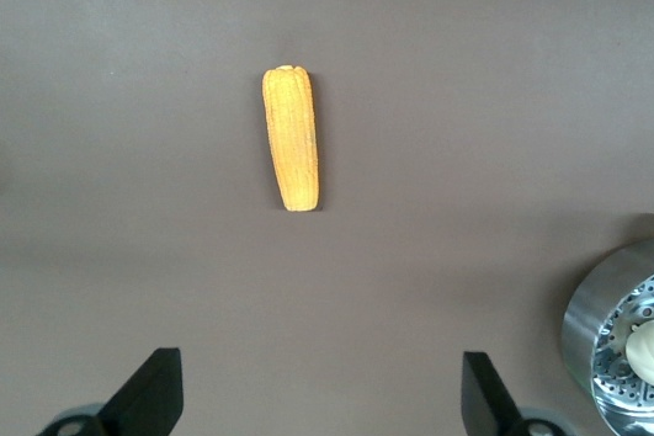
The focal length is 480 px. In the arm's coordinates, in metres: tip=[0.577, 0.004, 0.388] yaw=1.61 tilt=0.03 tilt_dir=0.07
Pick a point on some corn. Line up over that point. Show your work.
Corn: pixel (287, 83)
Spot straight below the gripper: (344, 190)
Gap right in the picture ≈ -0.056 m
Gap up in the picture ≈ 0.118 m
Picture right, in the arm's axes = (cos(yaw), sin(yaw)) = (cos(1.61), sin(1.61)) = (-0.039, 0.999)
Picture up, in the arm's axes = (-sin(yaw), cos(yaw)) = (-0.999, -0.039)
Move = gap right × picture right + gap up × picture up = -0.056 × (-0.039, 0.999) + 0.118 × (-0.999, -0.039) = (-0.116, -0.061) m
Goal = tip + move = (0.577, 0.004) + (-0.116, -0.061) = (0.461, -0.057) m
Distance to move = √((-0.116)² + (-0.061)²) = 0.131 m
Lined up before the move (within 0.02 m)? 0.131 ≥ 0.02, so no
